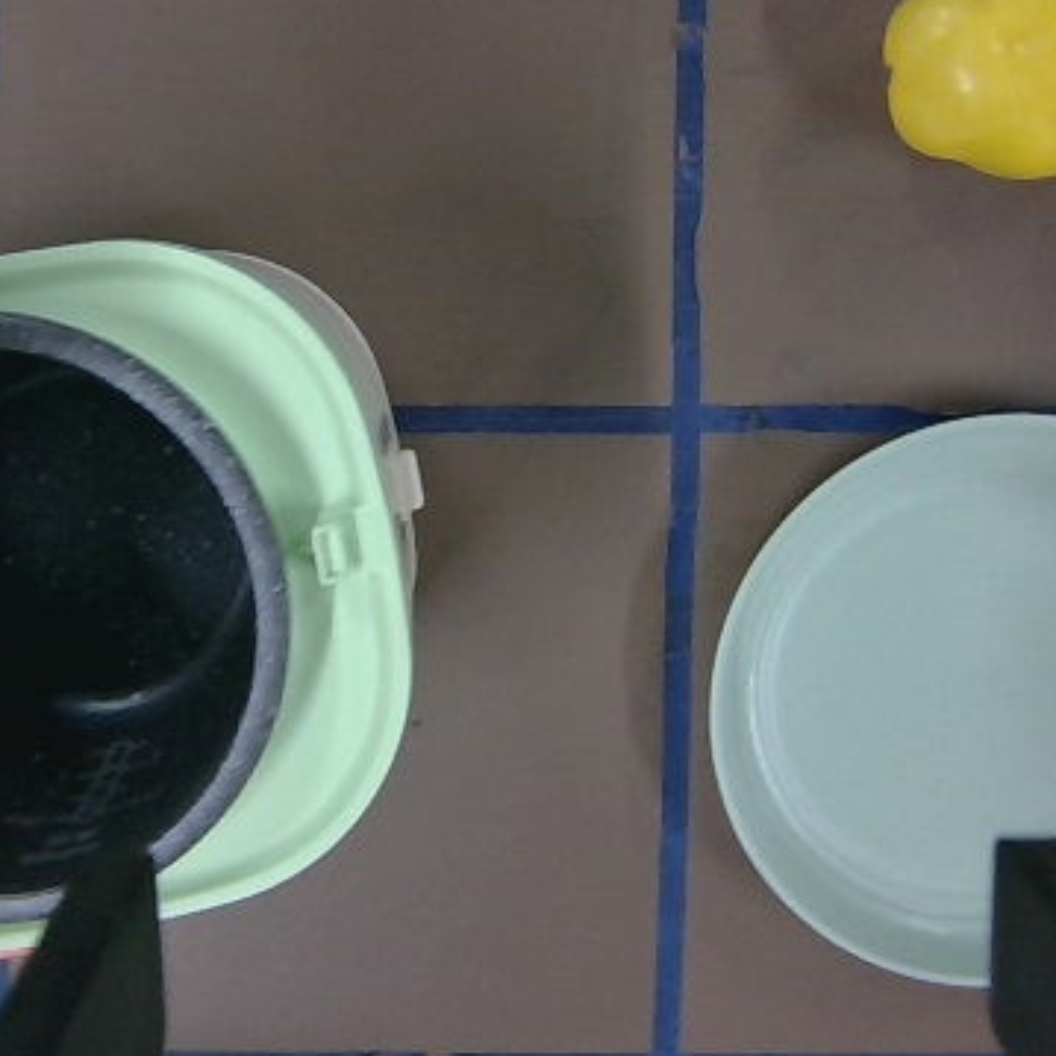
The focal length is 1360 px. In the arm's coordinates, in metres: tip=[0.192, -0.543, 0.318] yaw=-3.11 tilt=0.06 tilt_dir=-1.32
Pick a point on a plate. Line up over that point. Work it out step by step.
Plate: at (1019, 628)
Going straight down, the gripper lands at: (515, 508)
Offset right in the image ≈ 0.177 m
Offset up in the image ≈ -0.046 m
Image right, in the arm's axes = (cos(yaw), sin(yaw)) = (cos(-3.11), sin(-3.11)) = (-1.000, -0.032)
Image up, in the arm's axes = (-sin(yaw), cos(yaw)) = (0.032, -1.000)
Move = offset right · image right + offset up · image up = 0.177 · (-1.000, -0.032) + (-0.046) · (0.032, -1.000) = (-0.178, 0.040) m
New position = tip + move = (0.192, -0.543) + (-0.178, 0.040) = (0.014, -0.503) m
Length of the move = √((-0.178)² + 0.040²) = 0.182 m
Lined up already (within 0.02 m)? 0.182 ≥ 0.02, so no
